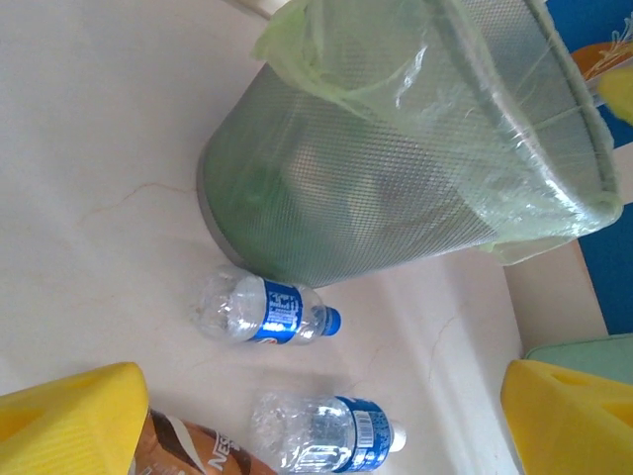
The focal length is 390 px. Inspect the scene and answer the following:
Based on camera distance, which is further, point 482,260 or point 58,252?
point 482,260

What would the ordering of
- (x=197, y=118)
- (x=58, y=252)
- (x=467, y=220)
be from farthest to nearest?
(x=197, y=118), (x=58, y=252), (x=467, y=220)

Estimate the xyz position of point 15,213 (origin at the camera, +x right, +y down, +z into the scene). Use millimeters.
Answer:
(-218, -17, 278)

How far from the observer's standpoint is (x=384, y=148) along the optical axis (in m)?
0.22

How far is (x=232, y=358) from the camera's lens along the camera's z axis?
0.35m

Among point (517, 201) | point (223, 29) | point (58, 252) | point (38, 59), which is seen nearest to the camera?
point (517, 201)

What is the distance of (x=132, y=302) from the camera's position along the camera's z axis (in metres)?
0.31

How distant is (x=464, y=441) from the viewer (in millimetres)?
524

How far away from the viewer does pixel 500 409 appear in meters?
0.61

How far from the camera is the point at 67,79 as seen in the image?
13.18 inches

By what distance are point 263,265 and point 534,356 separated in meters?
0.57

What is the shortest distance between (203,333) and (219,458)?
107mm

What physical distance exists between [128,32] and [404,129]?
33.9 cm

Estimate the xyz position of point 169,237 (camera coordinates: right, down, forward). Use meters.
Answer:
(-0.132, 0.001, 0.348)

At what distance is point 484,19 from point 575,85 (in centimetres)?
10.2

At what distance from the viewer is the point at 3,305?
257 millimetres

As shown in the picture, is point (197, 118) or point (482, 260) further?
point (482, 260)

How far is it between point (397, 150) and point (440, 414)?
1.387 feet

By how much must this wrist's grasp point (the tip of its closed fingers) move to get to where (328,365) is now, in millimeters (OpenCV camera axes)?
(11, 103, 323)

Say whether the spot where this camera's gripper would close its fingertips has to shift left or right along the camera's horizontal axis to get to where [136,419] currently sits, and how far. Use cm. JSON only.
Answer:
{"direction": "left", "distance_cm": 4.4}

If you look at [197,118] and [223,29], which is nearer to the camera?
[197,118]

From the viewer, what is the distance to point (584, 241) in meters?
0.74

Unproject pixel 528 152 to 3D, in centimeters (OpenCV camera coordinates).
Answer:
(9.8, -3.9, 17.9)

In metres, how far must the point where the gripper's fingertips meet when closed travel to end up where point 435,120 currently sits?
0.14

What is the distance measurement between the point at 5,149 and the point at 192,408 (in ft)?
0.80

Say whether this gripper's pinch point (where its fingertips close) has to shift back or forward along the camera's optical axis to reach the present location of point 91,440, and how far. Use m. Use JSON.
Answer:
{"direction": "back", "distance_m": 0.020}

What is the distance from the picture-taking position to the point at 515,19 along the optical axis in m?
0.35
